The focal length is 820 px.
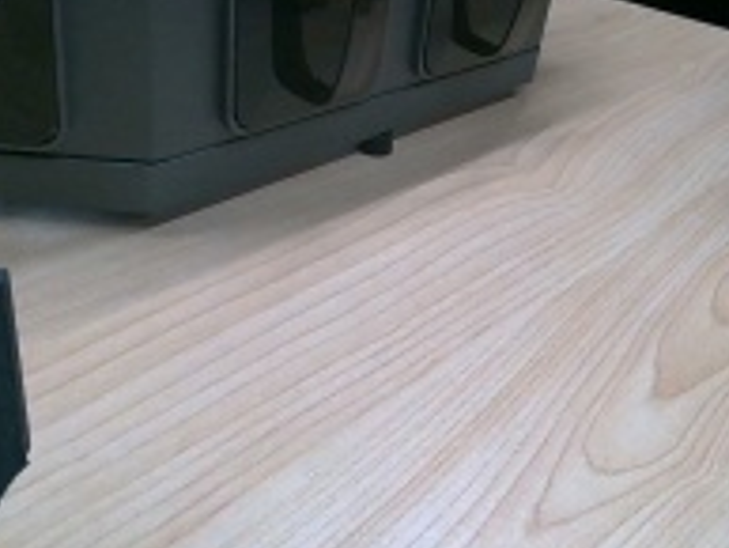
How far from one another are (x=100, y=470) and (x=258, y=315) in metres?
0.083

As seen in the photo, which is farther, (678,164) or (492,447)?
(678,164)

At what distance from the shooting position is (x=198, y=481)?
0.214 meters

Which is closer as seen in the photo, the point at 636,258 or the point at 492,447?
the point at 492,447

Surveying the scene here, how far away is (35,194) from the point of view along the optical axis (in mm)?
301

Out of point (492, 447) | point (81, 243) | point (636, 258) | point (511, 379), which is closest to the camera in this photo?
point (492, 447)

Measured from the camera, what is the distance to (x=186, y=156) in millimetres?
304

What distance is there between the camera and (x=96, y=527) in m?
0.198

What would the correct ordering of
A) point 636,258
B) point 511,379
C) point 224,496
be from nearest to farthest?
point 224,496, point 511,379, point 636,258

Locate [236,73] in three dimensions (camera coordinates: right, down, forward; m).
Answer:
(-0.047, -0.074, 0.298)

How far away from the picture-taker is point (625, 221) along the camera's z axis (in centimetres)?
36.8

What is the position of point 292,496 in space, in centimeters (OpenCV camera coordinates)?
(-1.9, 5.8, 21.4)

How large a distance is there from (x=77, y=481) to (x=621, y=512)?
0.143 meters

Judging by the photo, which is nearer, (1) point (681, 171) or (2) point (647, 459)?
(2) point (647, 459)

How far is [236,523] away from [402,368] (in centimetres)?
8.1

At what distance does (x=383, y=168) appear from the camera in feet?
1.268

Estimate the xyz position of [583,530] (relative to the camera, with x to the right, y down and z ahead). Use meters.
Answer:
(0.056, 0.066, 0.216)

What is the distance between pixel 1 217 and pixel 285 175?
0.119 meters

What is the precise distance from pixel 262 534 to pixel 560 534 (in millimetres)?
76

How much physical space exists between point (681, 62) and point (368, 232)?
341mm

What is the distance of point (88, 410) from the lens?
231 millimetres

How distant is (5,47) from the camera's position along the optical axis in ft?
0.868

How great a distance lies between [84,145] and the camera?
0.289m
